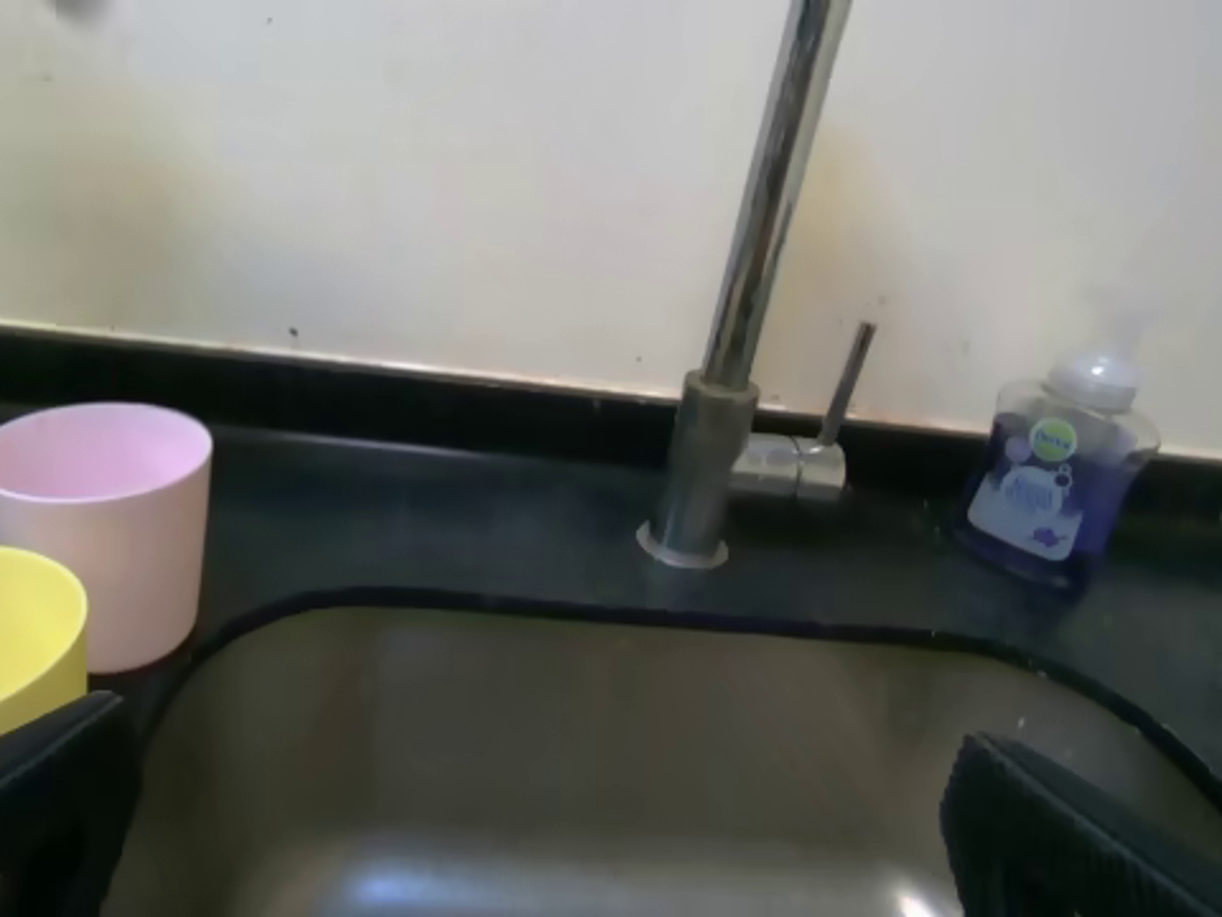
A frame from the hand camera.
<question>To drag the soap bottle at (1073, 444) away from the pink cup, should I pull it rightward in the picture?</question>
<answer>yes</answer>
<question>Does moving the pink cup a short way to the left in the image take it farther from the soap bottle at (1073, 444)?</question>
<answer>yes</answer>
